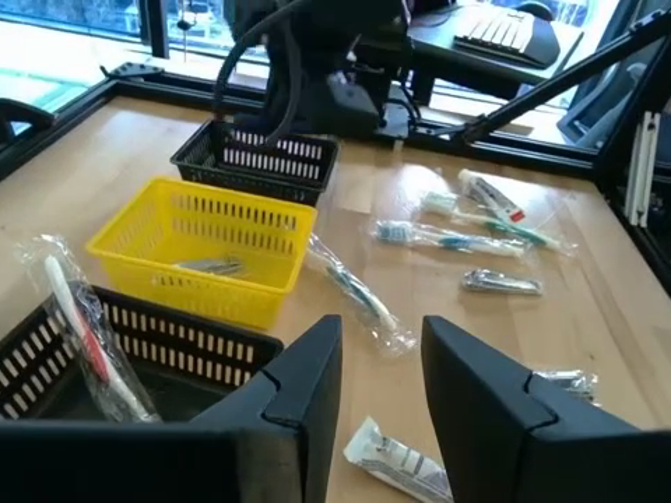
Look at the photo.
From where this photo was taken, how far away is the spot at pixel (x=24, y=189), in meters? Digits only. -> 0.458
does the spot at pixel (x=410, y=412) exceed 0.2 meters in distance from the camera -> Yes
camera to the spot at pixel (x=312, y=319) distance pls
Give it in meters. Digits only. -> 0.379
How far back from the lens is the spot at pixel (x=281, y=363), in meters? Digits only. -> 0.077
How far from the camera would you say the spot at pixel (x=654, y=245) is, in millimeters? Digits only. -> 545
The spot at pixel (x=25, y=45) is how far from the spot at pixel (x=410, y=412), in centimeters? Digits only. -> 381.9
